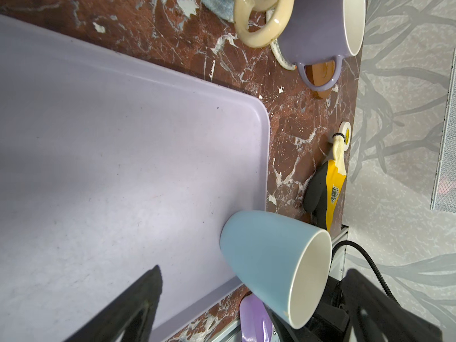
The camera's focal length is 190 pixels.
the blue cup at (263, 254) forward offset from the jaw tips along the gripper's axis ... 6.3cm
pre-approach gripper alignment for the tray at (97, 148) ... 10.5cm left / 4.1cm up
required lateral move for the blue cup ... Right
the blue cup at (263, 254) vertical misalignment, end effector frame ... 5.6cm down
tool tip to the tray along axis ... 6.5cm
